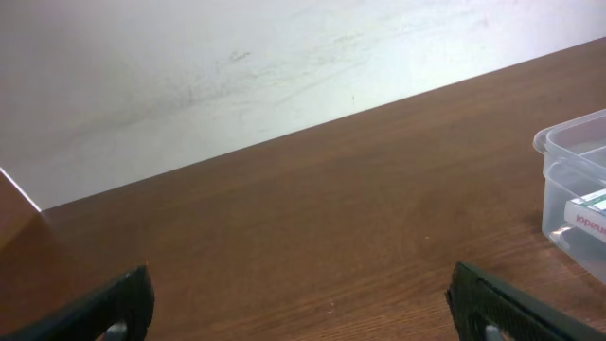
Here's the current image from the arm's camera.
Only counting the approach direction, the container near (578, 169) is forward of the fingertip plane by 0.12 m.
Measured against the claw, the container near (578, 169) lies right.
